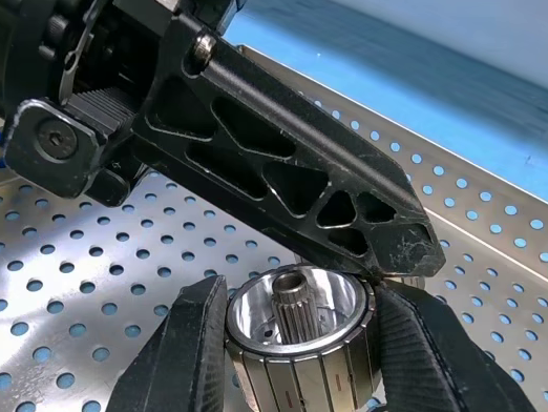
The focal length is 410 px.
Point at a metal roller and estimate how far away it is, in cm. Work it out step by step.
Location: (300, 327)
Edges: (228, 351), (374, 339)
Size in pixels = sqrt((374 - 228)^2 + (351 - 339)^2) = 146 px
True size: about 3.0 cm
Depth = focal length * true size / size in pixels = 410 * 3.0 / 146 = 8.4 cm
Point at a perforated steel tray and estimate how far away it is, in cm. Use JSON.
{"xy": [46, 290], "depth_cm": 16.9}
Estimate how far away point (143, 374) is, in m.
0.064
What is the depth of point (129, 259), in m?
0.188
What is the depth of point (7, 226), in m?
0.187
